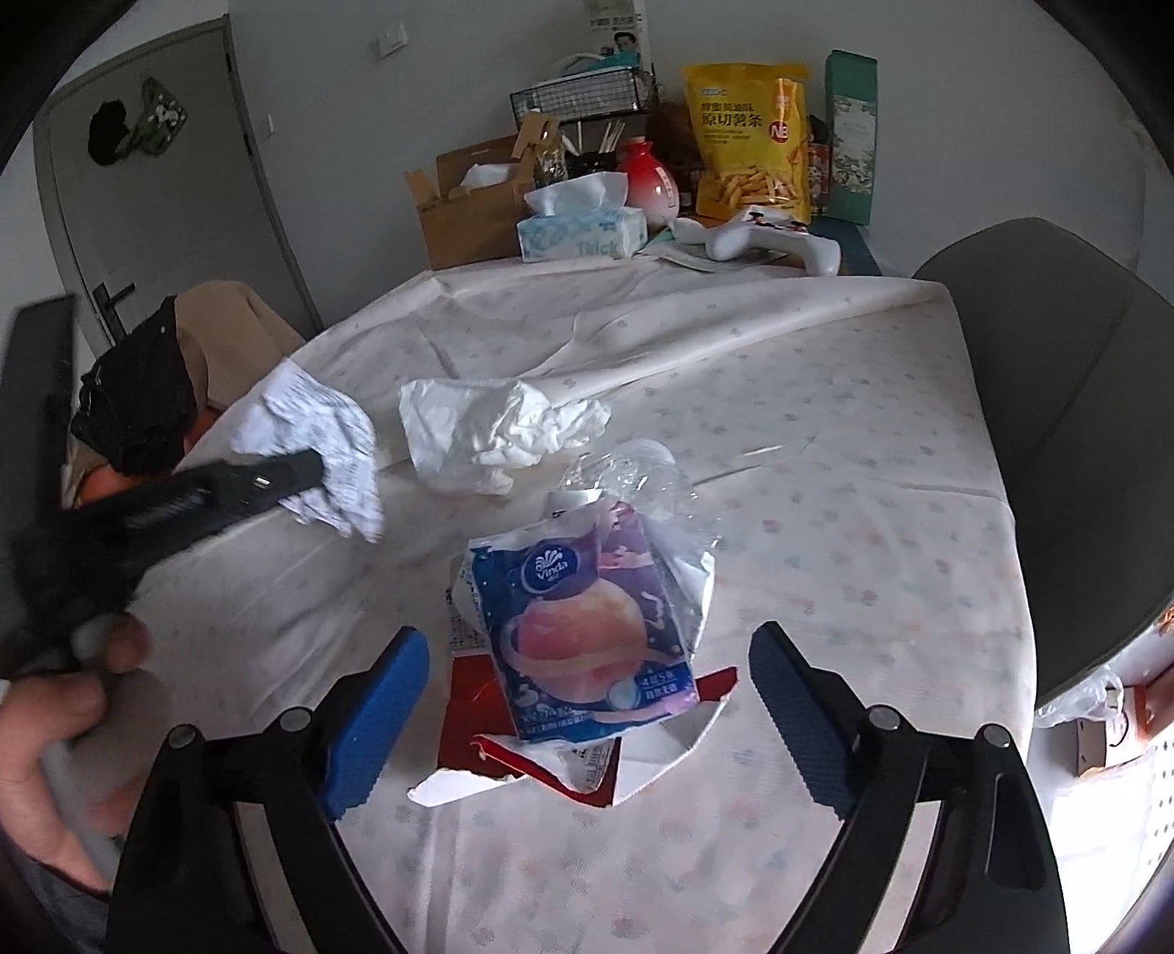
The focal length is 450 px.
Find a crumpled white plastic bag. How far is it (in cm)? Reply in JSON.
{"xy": [499, 426], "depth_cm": 21.0}
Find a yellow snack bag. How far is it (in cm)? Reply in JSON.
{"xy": [748, 139], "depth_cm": 48.1}
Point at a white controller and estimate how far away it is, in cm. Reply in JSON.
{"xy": [764, 239], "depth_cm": 40.4}
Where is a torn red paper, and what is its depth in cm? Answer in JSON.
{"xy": [476, 704], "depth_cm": 15.5}
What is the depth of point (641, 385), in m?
0.284
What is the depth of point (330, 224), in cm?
114.3
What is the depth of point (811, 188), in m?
0.548
